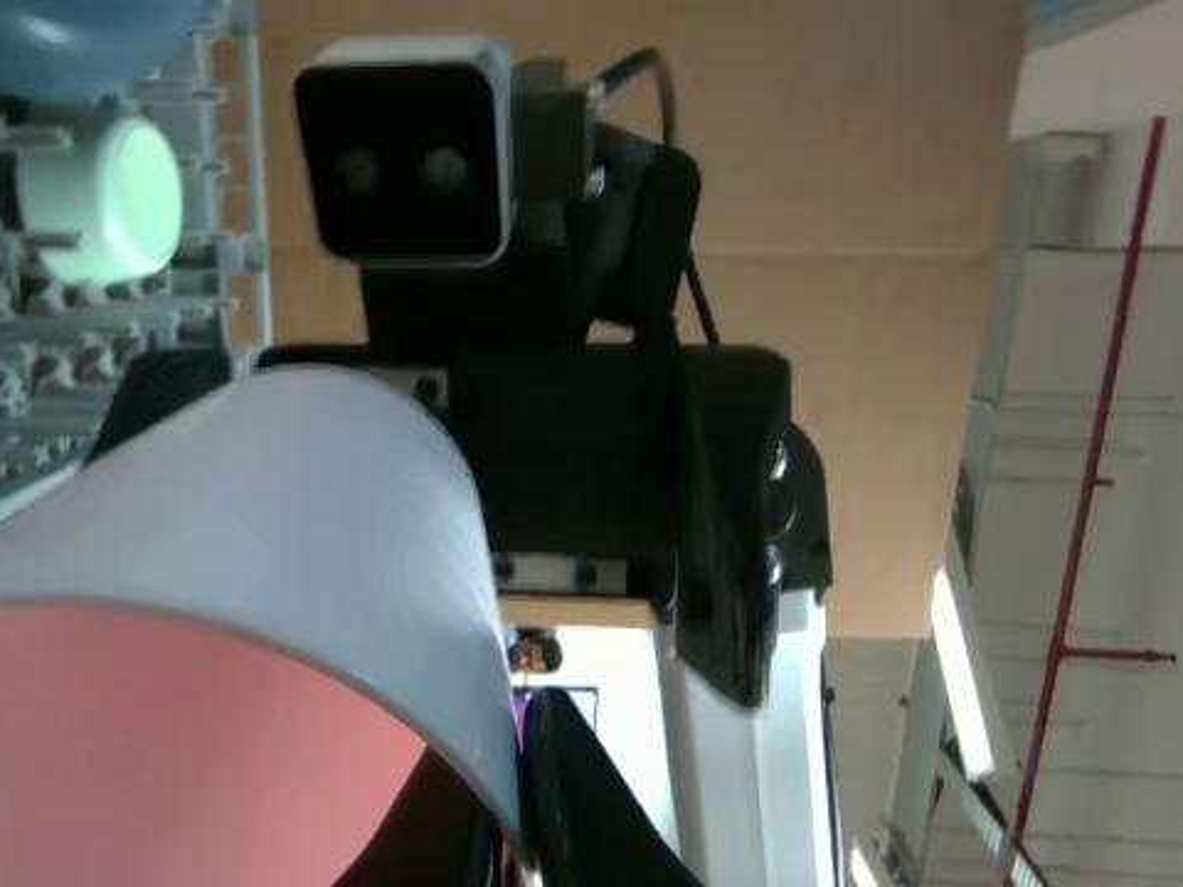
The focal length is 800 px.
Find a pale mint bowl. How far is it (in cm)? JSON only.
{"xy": [124, 200], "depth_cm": 47.0}
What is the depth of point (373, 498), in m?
0.086
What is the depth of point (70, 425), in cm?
49.9
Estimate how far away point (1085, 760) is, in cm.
304.3
